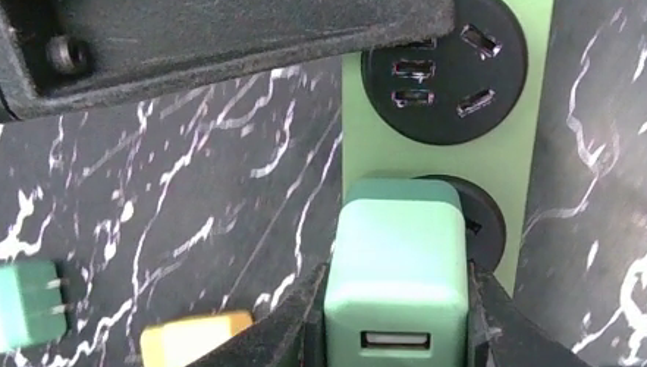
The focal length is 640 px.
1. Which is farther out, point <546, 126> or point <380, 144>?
point <546, 126>
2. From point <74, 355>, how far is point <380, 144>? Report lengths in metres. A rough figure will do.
0.27
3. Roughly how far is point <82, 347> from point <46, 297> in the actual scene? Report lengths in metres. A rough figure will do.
0.03
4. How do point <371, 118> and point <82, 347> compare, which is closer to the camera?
point <371, 118>
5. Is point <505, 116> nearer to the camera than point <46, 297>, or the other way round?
point <505, 116>
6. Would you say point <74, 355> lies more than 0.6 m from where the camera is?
no
